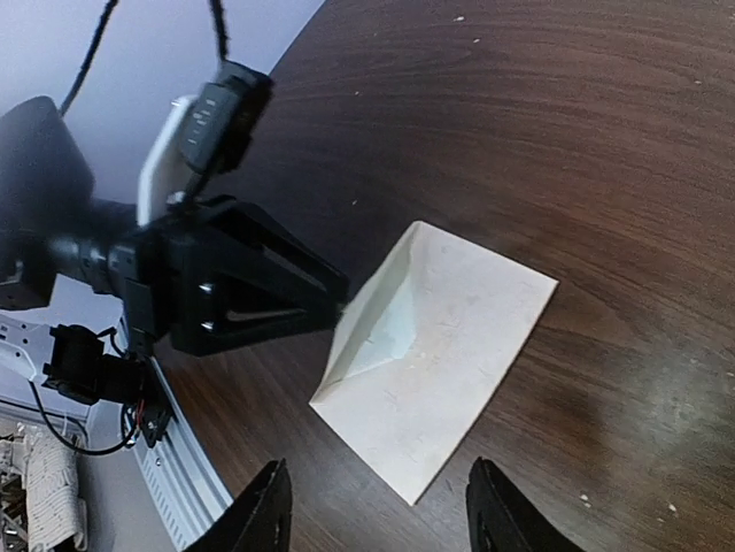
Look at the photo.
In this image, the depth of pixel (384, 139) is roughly 34.5 centimeters.
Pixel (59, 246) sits 18.2 centimeters from the camera.
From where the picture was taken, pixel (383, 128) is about 35.1 centimeters away.
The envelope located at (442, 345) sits 23.9 centimeters from the camera.
